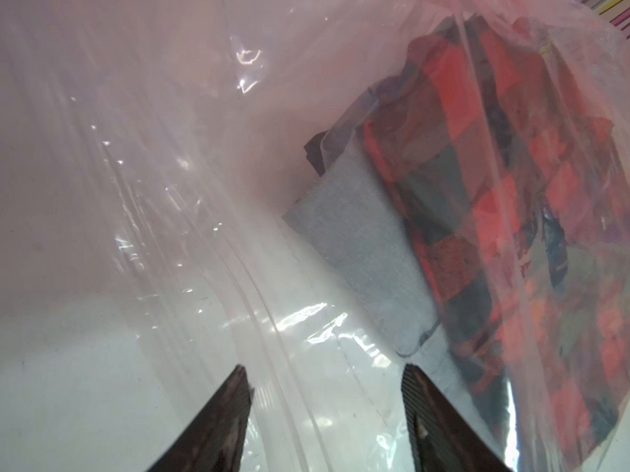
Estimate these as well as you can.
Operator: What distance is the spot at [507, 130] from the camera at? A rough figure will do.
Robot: 15 cm from the camera.
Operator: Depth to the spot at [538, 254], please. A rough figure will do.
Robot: Estimated at 17 cm.
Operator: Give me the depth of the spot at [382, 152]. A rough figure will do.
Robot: Depth: 14 cm.
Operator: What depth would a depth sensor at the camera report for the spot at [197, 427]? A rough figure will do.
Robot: It's about 7 cm away.
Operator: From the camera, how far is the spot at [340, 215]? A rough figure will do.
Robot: I'd estimate 15 cm.
